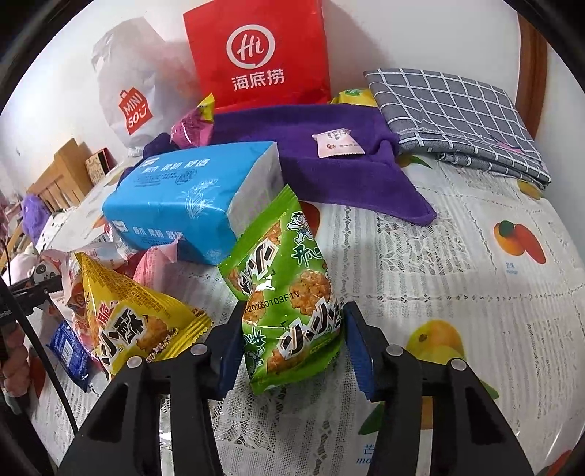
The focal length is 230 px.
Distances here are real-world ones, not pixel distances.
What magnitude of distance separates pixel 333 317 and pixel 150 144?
356mm

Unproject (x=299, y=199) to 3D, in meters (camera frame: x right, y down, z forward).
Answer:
(0.002, -0.044, 0.198)

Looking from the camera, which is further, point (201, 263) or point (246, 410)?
point (201, 263)

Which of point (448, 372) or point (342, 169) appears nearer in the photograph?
point (448, 372)

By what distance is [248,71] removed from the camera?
282 millimetres

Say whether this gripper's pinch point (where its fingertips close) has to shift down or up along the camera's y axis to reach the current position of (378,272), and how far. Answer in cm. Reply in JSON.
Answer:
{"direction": "up", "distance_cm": 2.1}

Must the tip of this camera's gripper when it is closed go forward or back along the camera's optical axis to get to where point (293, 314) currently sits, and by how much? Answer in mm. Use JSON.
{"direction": "back", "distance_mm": 37}

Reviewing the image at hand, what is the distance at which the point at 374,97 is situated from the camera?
28.2cm

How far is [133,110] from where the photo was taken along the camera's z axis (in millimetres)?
310

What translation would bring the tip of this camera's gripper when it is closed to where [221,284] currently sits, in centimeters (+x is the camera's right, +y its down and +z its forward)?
(-5.3, -1.2, 1.8)

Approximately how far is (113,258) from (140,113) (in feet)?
1.249

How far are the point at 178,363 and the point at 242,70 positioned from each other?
40.4 cm

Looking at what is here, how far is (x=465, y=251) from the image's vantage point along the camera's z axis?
14.1cm

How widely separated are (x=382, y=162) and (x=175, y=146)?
323 mm

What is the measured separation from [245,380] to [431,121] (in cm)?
35.9

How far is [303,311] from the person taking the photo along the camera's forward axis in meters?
0.094

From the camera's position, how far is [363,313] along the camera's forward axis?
123mm

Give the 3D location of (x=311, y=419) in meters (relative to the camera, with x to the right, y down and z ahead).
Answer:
(0.007, 0.083, 0.086)

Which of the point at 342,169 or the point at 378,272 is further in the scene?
the point at 342,169

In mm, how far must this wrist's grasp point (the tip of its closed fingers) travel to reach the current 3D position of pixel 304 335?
38

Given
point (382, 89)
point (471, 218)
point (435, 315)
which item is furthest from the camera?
point (382, 89)

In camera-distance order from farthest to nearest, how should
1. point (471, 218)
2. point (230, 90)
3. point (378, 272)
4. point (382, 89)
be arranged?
point (230, 90) → point (382, 89) → point (471, 218) → point (378, 272)

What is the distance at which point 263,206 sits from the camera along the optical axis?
15.8 centimetres

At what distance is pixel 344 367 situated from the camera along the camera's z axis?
0.342 ft

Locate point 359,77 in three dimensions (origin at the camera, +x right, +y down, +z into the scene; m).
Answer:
(0.124, -0.339, 0.340)

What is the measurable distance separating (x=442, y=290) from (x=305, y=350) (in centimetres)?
9.9

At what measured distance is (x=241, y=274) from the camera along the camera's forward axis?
0.112 meters
